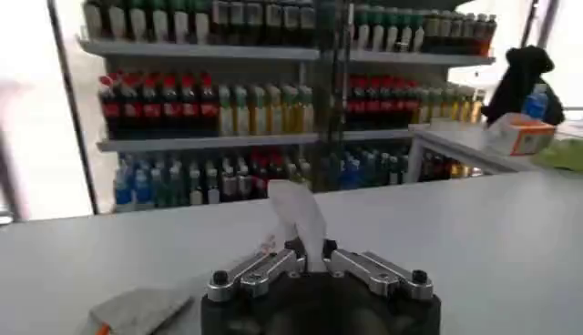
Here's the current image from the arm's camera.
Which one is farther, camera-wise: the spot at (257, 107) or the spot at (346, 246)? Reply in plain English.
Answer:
The spot at (257, 107) is further away.
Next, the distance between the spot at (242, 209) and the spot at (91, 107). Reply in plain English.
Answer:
Roughly 1.38 m in a straight line.
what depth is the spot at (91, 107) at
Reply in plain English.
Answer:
The camera is 1.50 m from the spot at (91, 107).
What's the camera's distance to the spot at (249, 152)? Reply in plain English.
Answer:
Approximately 1.50 m.
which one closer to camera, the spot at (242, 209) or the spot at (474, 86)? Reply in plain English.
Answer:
The spot at (242, 209) is in front.
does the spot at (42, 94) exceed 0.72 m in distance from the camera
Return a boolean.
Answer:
True
